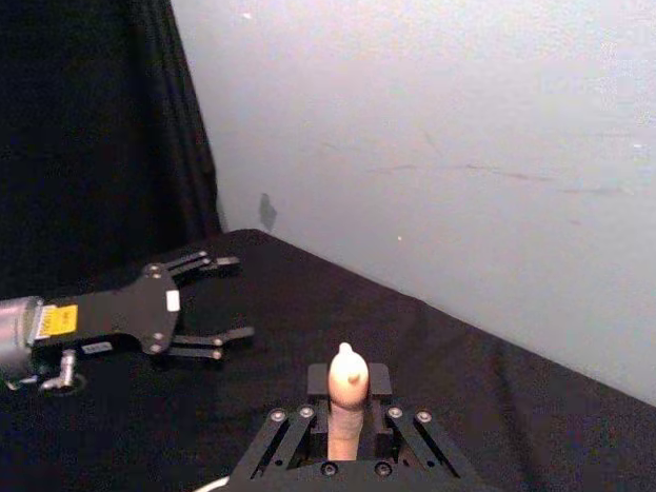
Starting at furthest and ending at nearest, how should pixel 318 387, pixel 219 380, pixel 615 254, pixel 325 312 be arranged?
pixel 325 312 → pixel 219 380 → pixel 615 254 → pixel 318 387

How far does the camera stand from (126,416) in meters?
0.388

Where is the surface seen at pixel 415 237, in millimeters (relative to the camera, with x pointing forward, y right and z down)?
(498, 105, -10)

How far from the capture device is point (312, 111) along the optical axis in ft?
1.878

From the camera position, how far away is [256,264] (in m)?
0.680

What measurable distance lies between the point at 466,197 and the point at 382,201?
0.406ft

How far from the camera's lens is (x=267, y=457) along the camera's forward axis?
0.392 ft

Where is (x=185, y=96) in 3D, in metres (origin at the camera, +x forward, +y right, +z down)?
(0.847, -0.291, -0.307)

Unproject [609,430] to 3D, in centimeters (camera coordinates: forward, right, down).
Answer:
(31.7, 21.7, 14.2)

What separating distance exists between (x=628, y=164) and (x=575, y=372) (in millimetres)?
191

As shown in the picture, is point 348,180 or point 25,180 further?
point 25,180

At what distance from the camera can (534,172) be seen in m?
0.359

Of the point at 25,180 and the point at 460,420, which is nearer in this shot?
the point at 460,420

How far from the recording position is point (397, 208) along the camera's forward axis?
50.6 cm

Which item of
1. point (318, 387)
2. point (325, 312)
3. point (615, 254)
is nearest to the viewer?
point (318, 387)

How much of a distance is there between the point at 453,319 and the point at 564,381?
0.132 meters

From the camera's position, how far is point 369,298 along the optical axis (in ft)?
1.763

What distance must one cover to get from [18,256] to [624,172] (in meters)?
0.930

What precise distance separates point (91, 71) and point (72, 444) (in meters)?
0.692

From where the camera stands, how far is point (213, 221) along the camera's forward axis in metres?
0.957

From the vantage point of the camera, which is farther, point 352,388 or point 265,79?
point 265,79

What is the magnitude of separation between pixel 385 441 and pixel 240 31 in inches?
26.31

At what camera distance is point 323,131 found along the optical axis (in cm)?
56.7
